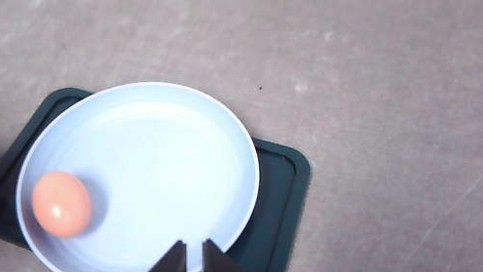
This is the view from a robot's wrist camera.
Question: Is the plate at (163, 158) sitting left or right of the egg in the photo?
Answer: right

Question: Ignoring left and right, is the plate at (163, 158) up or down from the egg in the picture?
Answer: up

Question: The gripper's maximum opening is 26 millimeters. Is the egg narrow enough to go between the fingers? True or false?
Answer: false

